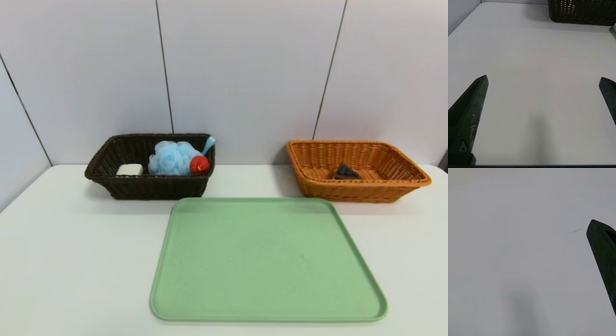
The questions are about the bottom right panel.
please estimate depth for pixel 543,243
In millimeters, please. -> 262 mm
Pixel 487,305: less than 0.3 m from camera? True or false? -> true
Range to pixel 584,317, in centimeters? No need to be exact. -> 21 cm
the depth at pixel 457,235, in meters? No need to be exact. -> 0.25 m
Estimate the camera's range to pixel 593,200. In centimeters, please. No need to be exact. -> 33 cm
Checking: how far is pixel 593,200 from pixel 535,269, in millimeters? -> 144 mm
